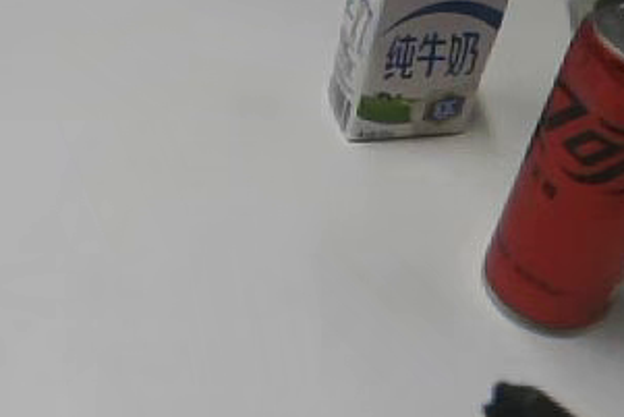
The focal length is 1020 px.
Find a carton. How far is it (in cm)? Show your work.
Position in the image: (421, 32)
Opposite edges: (345, 7), (492, 43)
Size in pixels = √((492 - 345)² + (43 - 7)²) = 151 px
Actual size ≈ 6.8 cm
Depth = focal length × actual size / size in pixels = 1020 × 6.8 / 151 = 45.9 cm
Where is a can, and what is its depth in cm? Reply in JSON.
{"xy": [604, 189], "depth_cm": 36.7}
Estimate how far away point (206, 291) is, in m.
0.428
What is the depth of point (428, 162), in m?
0.490
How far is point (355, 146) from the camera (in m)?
0.495
